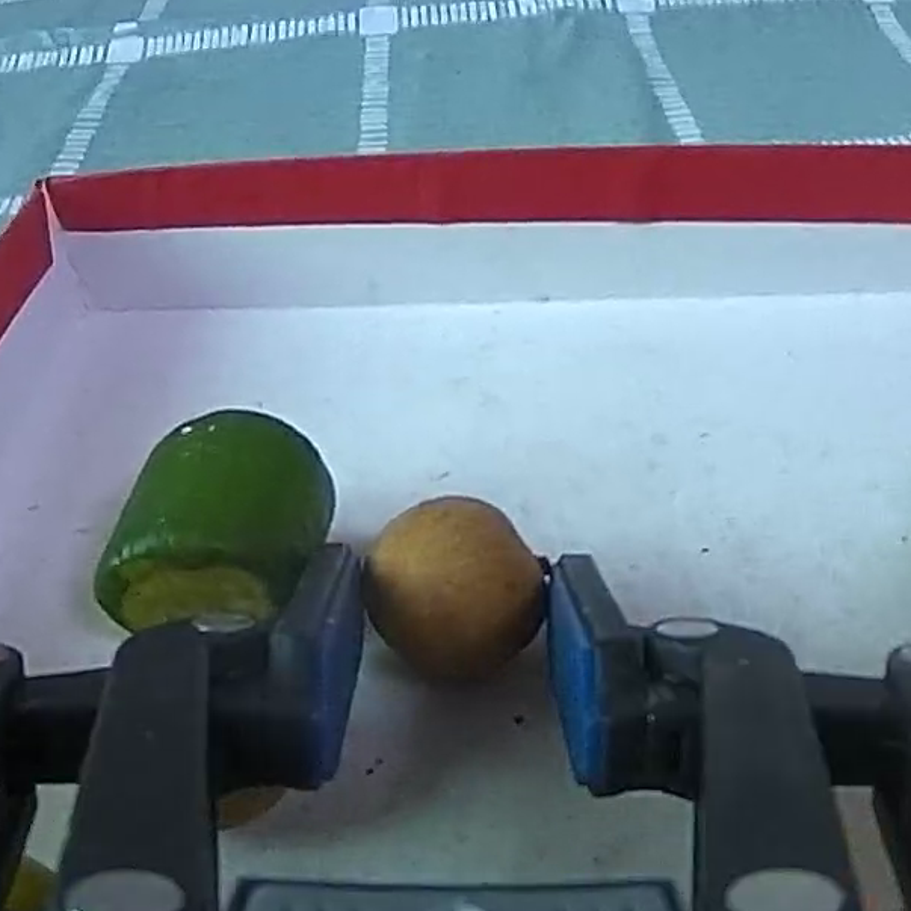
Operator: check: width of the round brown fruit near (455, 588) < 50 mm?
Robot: yes
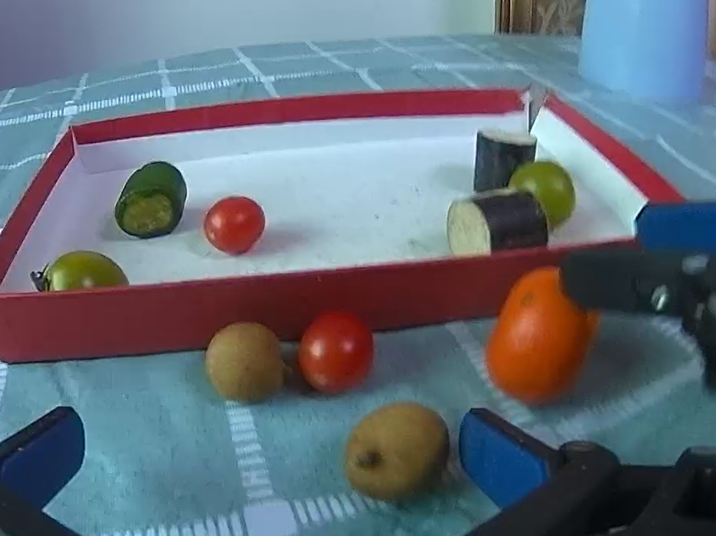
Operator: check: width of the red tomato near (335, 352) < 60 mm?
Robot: yes
